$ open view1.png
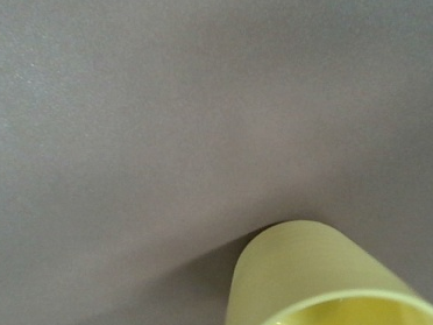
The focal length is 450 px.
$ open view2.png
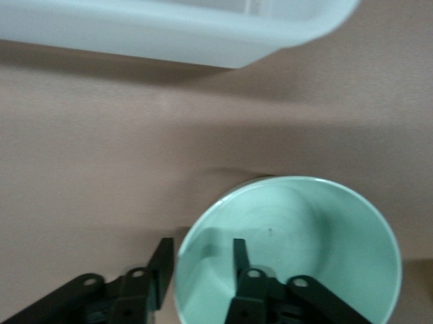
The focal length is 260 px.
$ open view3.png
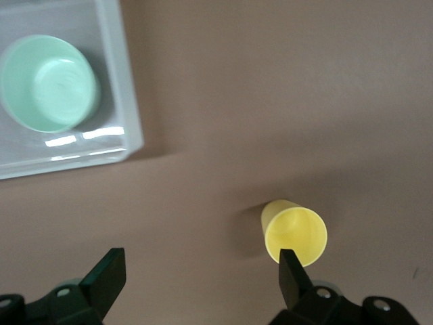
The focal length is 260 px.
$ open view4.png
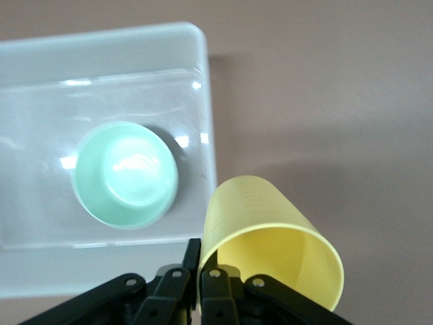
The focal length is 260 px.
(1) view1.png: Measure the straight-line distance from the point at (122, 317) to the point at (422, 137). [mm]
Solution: 153
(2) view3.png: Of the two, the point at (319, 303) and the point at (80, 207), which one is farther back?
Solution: point at (80, 207)
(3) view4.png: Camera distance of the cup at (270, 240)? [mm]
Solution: 185
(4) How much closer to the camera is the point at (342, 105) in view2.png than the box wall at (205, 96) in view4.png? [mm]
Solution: 75
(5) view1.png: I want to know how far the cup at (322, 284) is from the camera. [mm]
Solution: 116
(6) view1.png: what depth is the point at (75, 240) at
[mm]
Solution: 194
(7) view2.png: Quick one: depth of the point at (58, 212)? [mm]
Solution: 172
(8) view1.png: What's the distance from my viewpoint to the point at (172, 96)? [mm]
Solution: 182
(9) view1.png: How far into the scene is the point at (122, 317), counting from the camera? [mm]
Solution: 202
